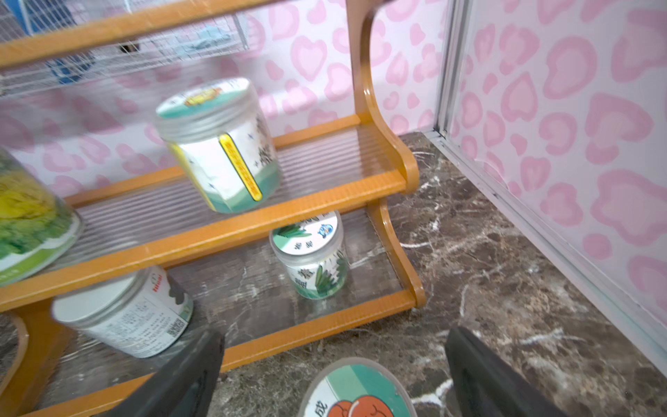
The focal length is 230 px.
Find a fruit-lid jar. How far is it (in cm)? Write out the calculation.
Location: (212, 128)
Opposite edges: (179, 163), (269, 132)
Size in the image = √((269 − 179)² + (163 − 132)²) = 95 px
Physical size ≈ 7.7 cm
Depth = focal length × physical size ÷ size in the image = 230 × 7.7 ÷ 95 = 18.6 cm
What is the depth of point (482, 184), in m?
0.428
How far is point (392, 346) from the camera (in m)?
0.266
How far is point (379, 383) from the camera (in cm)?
17.2
